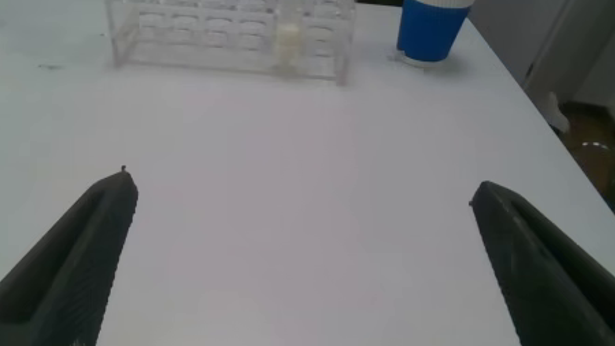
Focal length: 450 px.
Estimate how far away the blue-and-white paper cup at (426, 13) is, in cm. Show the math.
Real span ≈ 6.4 cm
Opposite edges: (402, 10), (464, 19)
Apparent span = √((464 - 402)² + (19 - 10)²) = 63 px
Distance = focal length · real span / apparent span = 450 · 6.4 / 63 = 45.7 cm
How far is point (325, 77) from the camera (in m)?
0.46
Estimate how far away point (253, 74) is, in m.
0.46
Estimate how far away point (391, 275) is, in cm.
28.2
